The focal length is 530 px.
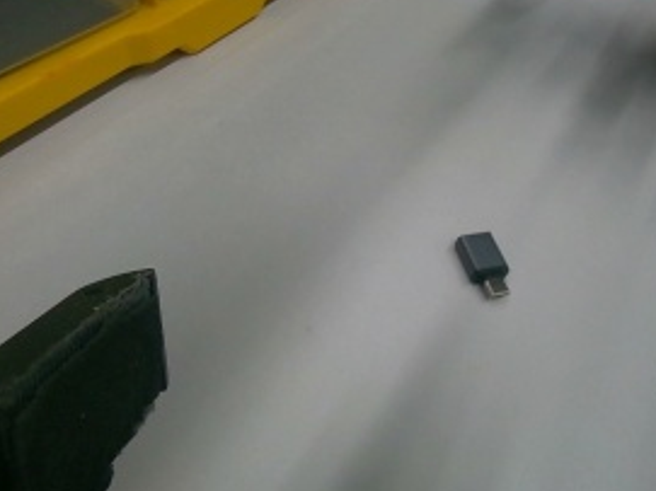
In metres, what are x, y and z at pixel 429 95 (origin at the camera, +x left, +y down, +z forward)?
(-0.052, -0.076, 0.265)

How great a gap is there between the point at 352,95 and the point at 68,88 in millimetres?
122

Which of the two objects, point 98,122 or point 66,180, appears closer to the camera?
point 66,180

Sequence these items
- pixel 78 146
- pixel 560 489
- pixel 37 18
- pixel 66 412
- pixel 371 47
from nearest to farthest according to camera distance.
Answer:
pixel 66 412 < pixel 560 489 < pixel 37 18 < pixel 78 146 < pixel 371 47

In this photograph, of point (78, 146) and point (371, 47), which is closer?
point (78, 146)

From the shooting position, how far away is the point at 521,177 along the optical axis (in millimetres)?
235

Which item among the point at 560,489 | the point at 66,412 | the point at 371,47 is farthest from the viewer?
the point at 371,47

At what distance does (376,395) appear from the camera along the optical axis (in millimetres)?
168

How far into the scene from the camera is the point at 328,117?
0.809 feet

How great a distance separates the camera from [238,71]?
0.26 metres

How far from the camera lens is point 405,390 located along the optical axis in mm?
170

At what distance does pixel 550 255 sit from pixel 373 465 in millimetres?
113

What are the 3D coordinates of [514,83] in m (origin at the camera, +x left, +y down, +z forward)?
(-0.102, -0.088, 0.280)

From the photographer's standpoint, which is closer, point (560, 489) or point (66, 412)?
point (66, 412)

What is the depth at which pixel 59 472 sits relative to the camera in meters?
0.07

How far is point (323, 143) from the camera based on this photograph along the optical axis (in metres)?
0.24

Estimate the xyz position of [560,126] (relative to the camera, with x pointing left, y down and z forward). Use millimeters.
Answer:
(-119, -61, 261)

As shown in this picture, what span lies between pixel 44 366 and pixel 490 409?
0.14 metres

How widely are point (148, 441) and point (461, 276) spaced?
0.12m

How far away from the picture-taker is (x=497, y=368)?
6.95 inches

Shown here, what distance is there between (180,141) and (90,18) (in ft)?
0.18

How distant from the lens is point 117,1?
0.22m

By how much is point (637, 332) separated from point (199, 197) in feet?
0.58
